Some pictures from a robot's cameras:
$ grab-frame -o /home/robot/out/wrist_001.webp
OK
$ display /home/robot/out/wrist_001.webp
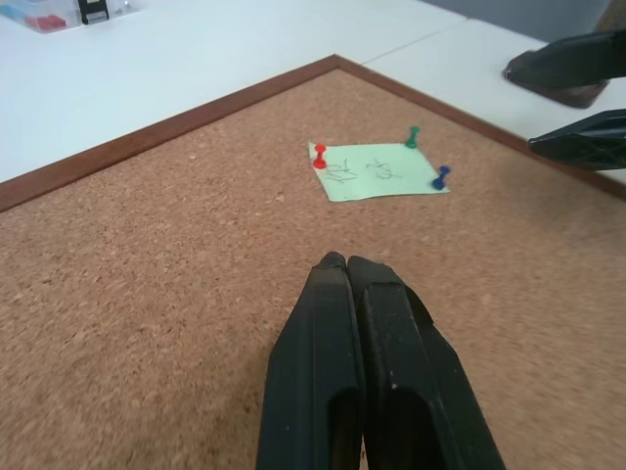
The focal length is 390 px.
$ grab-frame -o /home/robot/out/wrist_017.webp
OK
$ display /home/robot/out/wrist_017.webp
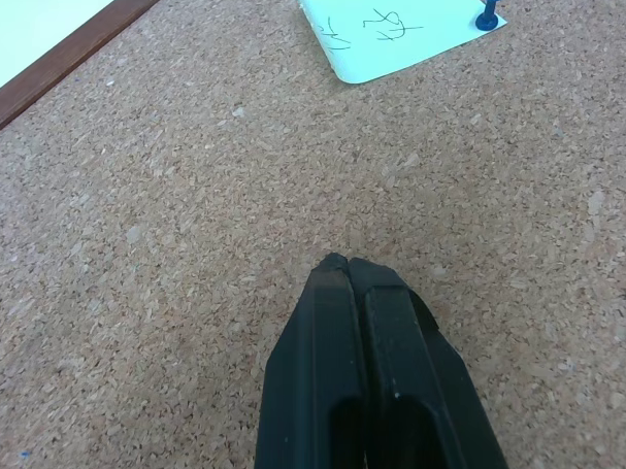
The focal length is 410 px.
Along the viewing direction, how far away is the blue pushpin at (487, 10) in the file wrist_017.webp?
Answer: That's 143 millimetres.
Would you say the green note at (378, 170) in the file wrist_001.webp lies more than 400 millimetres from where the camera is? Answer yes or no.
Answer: no
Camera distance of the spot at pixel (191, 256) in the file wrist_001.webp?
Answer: Depth: 168 millimetres.
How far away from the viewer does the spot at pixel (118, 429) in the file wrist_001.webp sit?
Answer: It's 118 millimetres away.
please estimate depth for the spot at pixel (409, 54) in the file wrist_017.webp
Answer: 144 millimetres or so.
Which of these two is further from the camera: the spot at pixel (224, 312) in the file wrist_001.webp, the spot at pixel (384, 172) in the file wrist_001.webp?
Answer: The spot at pixel (384, 172) in the file wrist_001.webp is further.
